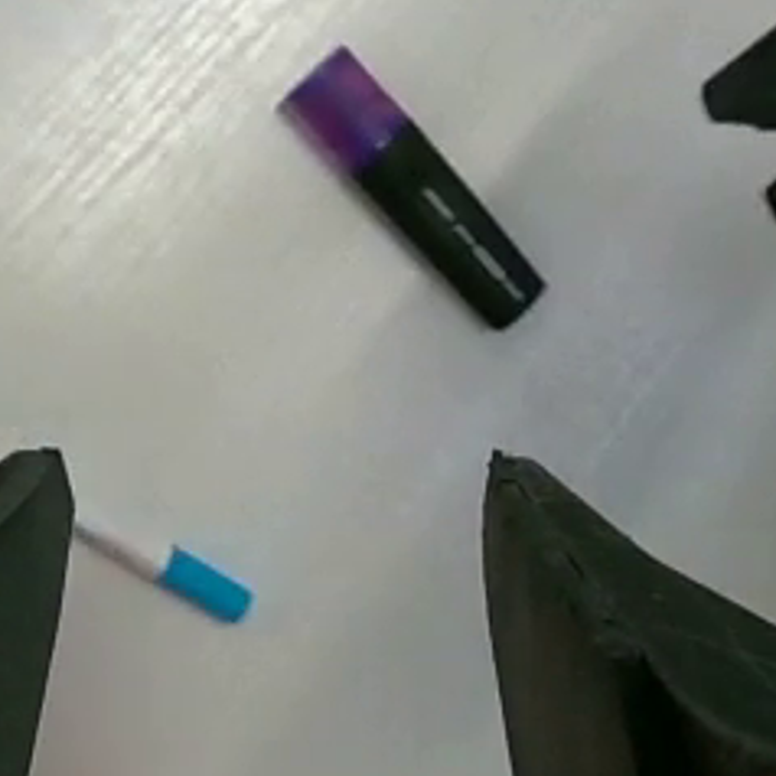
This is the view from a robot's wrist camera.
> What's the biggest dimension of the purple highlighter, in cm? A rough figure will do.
10cm
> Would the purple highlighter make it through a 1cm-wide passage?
No
